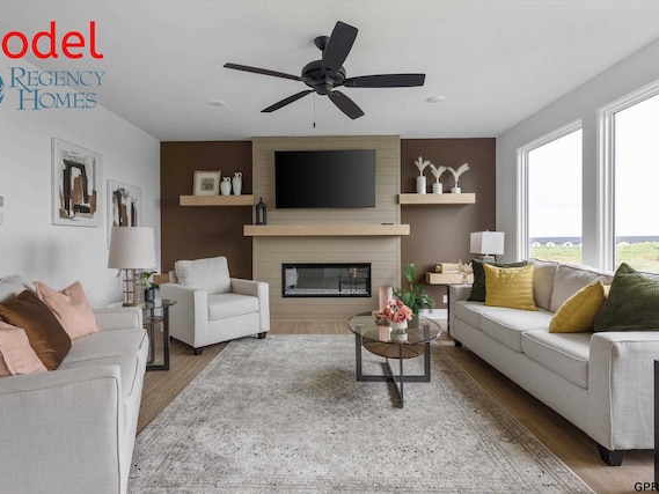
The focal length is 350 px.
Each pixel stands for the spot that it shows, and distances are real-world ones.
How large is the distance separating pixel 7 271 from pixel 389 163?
4207 mm

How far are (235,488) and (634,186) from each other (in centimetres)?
363

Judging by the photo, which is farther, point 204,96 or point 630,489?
point 204,96

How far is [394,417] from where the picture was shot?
2166 mm

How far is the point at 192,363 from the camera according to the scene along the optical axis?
10.1ft

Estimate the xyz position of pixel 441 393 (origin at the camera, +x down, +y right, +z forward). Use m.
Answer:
(1.03, 0.79, 2.50)

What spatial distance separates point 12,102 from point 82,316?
1779 millimetres

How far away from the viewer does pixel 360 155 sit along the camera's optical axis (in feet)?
15.6

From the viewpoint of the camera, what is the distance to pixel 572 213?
3714mm

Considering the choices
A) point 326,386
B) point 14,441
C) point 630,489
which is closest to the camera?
point 14,441

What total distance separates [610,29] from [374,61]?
5.27 feet

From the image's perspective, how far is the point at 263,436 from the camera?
6.31 ft

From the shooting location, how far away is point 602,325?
7.11ft

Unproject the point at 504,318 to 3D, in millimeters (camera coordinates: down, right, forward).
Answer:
(554, 1343, 2764)

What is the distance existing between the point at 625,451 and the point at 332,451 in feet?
4.81

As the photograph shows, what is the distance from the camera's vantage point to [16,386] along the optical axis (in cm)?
118

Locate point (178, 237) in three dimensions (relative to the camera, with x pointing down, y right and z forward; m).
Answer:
(-0.14, -2.23, 5.10)

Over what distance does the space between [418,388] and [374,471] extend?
3.37ft

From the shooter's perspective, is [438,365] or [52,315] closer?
[52,315]

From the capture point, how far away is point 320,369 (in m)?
2.92

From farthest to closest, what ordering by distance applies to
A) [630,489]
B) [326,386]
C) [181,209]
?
[181,209] > [326,386] > [630,489]

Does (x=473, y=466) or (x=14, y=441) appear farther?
(x=473, y=466)

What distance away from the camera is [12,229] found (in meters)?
2.54
